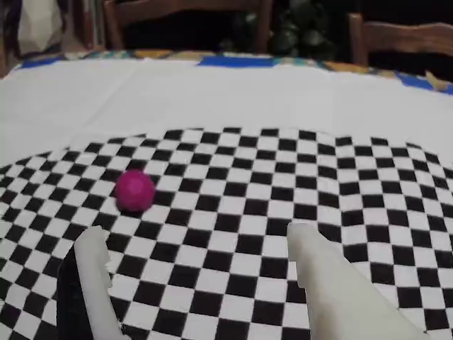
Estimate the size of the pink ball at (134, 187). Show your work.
True size ~ 3.6 cm
Edge pixels: (134, 169), (134, 213)
Size in pixels = 213 - 169 = 44 px
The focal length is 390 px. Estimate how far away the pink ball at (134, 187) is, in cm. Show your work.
Depth = focal length * true size / size in pixels = 390 * 3.6 / 44 = 31.9 cm
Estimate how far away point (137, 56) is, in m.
0.61
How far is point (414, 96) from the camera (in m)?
0.52
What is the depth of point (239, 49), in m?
1.00
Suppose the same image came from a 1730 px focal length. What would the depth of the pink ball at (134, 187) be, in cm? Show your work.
Depth = focal length * true size / size in pixels = 1730 * 3.6 / 44 = 141.5 cm
